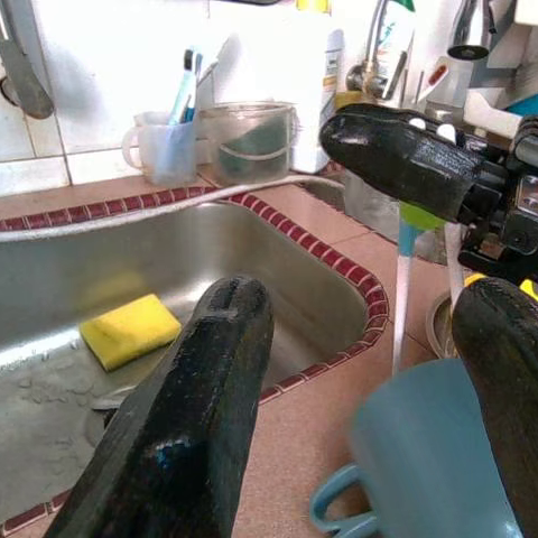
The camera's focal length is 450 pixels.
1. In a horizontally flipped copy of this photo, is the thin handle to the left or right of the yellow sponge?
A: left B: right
A
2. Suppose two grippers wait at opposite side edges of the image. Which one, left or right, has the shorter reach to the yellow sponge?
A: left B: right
A
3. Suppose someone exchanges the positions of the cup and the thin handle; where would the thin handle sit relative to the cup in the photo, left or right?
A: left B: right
A
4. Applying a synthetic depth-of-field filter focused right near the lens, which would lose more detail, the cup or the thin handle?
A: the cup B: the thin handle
A
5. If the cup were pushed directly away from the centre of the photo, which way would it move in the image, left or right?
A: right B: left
B
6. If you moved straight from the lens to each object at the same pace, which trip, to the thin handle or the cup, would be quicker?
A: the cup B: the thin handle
B
